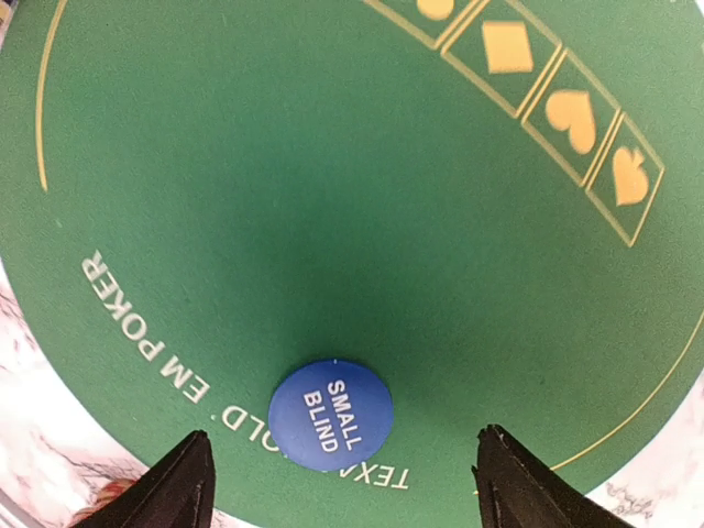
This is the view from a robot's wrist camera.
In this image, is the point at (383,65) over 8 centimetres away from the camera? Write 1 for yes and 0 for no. 1
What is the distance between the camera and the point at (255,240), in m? 0.135
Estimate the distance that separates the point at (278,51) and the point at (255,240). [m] 0.075
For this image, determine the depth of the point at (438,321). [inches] 5.7
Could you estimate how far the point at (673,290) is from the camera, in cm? 16.1
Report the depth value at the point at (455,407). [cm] 14.7
